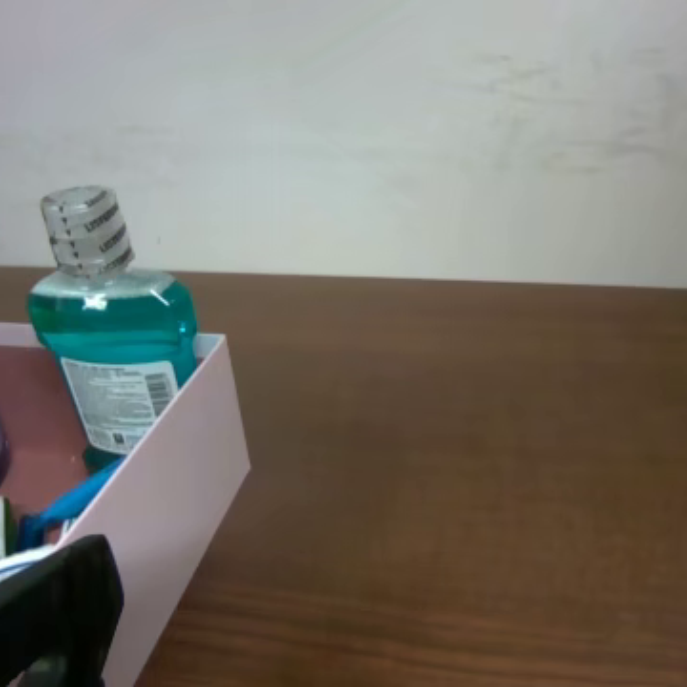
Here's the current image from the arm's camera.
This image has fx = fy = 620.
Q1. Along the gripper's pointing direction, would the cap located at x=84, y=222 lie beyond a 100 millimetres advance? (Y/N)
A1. Y.

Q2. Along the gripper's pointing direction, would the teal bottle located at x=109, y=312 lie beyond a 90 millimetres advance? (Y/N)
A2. Y.

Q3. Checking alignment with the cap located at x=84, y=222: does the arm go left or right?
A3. left

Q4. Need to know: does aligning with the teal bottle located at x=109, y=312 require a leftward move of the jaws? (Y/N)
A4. Y.

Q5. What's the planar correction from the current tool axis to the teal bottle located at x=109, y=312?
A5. Left 140 millimetres, then down 33 millimetres.

